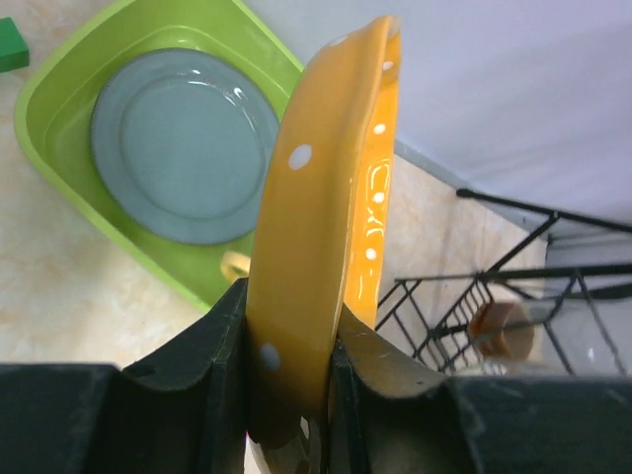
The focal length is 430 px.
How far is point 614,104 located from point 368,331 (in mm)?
600

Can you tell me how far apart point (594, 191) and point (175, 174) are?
681 mm

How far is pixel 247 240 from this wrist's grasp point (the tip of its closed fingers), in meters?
0.355

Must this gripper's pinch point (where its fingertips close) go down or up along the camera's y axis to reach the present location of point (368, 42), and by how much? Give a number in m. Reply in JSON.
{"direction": "up", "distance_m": 0.071}

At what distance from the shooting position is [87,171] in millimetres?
406

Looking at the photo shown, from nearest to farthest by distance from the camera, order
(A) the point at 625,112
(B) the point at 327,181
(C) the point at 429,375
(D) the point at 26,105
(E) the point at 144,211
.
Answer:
(C) the point at 429,375 < (B) the point at 327,181 < (D) the point at 26,105 < (E) the point at 144,211 < (A) the point at 625,112

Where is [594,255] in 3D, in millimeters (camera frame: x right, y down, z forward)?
(531, 35, 853)

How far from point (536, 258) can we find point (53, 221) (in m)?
0.836

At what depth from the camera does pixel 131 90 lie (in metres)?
0.431

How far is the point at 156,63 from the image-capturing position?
446mm

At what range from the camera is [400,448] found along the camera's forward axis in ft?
0.161

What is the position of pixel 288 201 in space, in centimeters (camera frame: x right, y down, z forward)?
(-0.7, -0.8, 10.1)

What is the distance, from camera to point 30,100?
1.072 feet

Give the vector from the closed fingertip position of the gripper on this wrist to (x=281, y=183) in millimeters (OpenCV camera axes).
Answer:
(4, -32, -46)

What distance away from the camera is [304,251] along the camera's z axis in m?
0.098

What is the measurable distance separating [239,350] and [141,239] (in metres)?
0.371

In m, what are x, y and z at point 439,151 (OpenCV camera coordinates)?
(0.198, -0.138, 0.706)

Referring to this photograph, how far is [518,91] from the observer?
553 millimetres

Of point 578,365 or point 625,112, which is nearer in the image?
point 578,365

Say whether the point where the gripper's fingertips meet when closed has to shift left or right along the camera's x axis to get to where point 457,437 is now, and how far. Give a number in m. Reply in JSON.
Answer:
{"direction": "right", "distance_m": 0.023}

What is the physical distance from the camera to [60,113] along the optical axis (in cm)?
38.9

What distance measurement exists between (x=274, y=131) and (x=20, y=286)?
31.5 cm

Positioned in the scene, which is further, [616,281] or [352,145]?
[616,281]

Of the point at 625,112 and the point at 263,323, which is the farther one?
the point at 625,112

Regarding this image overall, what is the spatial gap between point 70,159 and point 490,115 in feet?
1.737

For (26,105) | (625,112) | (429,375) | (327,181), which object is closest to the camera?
(429,375)

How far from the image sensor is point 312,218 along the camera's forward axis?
0.098 m
